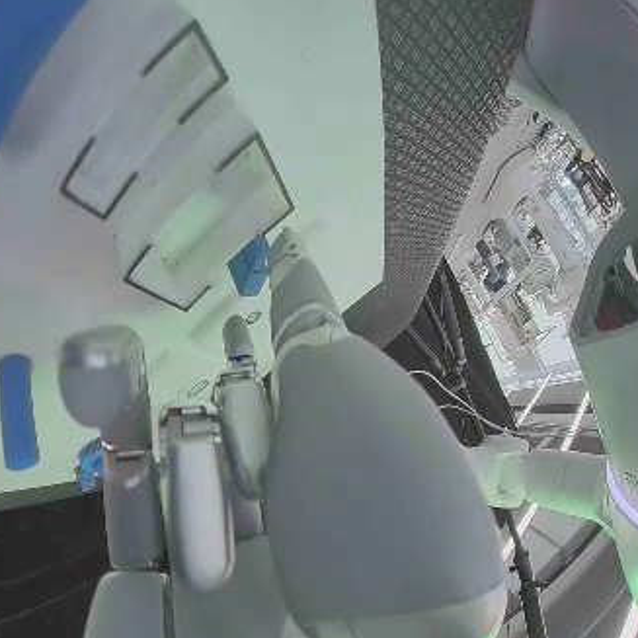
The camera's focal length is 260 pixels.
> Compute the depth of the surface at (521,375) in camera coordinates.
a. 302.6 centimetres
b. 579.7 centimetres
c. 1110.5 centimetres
a
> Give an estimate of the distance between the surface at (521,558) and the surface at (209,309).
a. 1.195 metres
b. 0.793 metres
b
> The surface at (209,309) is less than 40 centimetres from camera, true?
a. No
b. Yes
b
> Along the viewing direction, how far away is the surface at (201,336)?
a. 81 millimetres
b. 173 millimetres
b
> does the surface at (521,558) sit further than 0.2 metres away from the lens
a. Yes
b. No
a
